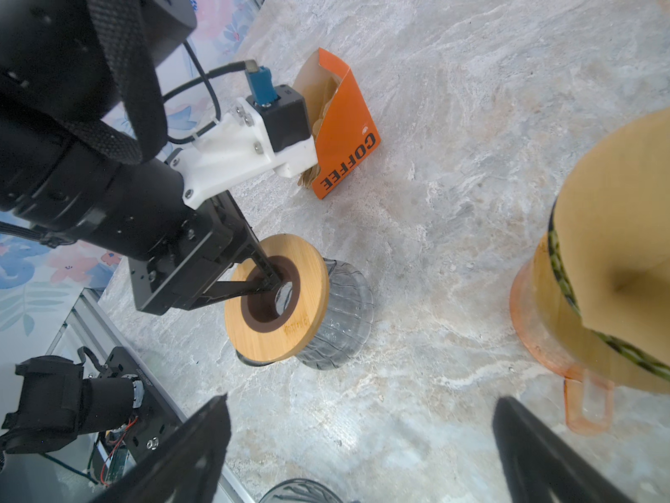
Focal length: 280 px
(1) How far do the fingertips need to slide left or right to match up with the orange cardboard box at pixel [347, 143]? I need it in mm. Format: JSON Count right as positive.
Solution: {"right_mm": -15}
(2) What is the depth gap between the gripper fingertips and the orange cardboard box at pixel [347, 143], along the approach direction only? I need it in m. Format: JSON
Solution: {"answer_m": 0.294}
